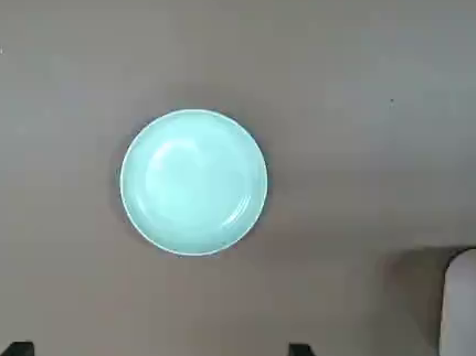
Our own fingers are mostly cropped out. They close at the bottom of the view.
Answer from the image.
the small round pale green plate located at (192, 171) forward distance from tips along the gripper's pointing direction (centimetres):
44
